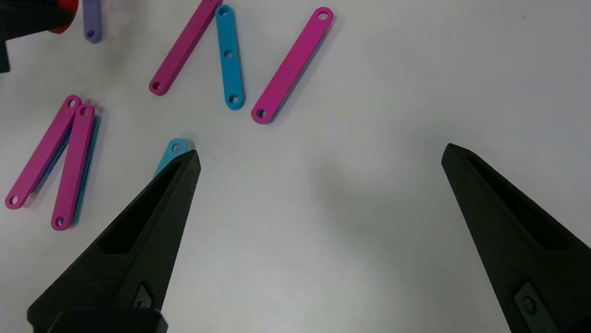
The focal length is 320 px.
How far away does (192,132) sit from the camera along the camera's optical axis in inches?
12.25

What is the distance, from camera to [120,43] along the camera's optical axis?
351mm

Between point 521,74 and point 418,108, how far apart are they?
0.304ft

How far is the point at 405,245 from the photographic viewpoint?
254 mm

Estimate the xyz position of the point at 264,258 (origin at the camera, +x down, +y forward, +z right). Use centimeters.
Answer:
(7.9, 27.0, -2.6)

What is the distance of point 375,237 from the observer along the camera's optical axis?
0.850 ft

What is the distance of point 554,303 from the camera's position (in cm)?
6.9

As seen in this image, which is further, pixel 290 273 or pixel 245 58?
pixel 245 58

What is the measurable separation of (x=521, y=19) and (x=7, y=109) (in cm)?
53.9

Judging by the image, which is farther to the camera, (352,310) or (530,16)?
(530,16)

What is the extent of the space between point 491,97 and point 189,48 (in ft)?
0.957

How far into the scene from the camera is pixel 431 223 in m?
0.254

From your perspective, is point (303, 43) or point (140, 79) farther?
point (140, 79)

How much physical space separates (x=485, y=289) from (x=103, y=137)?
0.376 metres

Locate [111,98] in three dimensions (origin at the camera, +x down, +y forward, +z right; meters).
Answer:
(-0.072, 0.336, -0.196)

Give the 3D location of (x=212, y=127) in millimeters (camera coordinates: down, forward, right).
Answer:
(-38, 309, -81)

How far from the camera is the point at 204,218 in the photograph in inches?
11.35

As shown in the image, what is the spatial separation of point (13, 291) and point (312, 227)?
0.297 meters

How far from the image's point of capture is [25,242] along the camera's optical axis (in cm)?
31.4

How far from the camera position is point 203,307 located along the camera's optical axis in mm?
269

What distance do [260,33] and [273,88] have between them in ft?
0.241

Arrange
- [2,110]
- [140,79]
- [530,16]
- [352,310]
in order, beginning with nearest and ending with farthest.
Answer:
1. [352,310]
2. [530,16]
3. [140,79]
4. [2,110]

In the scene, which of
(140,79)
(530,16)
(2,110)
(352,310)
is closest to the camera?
(352,310)
